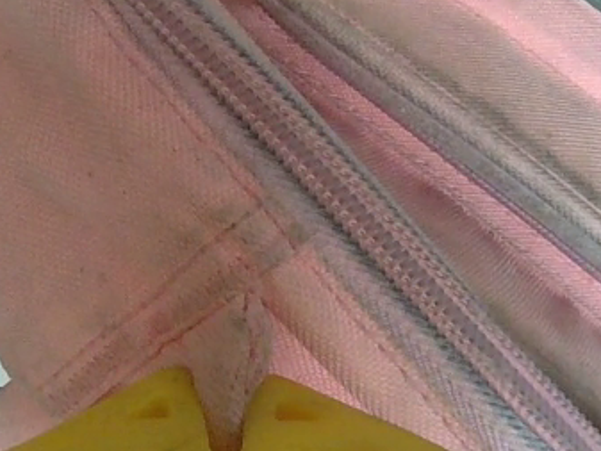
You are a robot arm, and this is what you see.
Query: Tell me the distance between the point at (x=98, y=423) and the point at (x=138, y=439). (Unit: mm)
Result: 6 mm
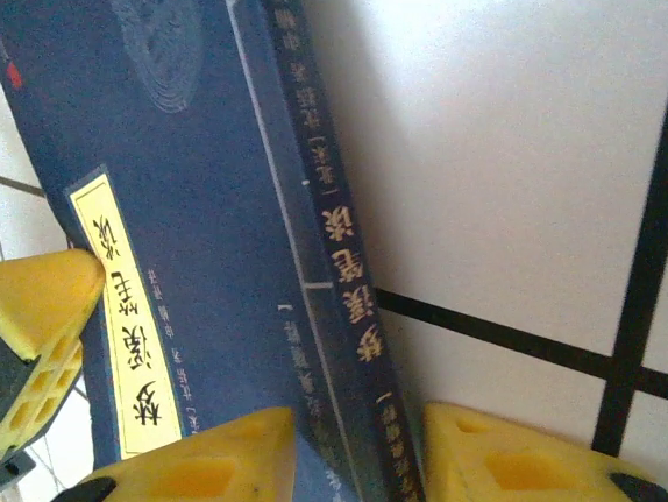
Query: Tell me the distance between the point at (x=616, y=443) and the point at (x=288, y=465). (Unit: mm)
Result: 53 mm
